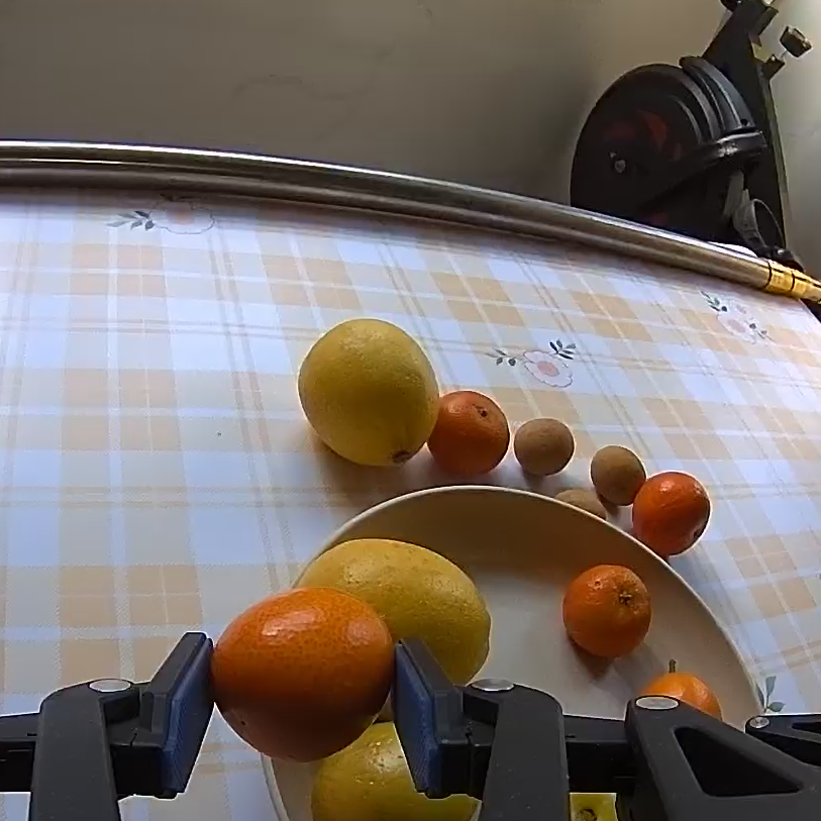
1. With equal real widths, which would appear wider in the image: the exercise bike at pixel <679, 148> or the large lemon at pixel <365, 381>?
The large lemon.
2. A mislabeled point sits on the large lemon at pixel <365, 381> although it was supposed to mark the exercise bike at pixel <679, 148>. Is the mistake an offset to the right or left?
Left.
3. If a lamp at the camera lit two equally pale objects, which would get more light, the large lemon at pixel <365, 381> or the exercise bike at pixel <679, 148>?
The large lemon.
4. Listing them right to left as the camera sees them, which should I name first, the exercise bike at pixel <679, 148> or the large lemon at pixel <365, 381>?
The exercise bike.
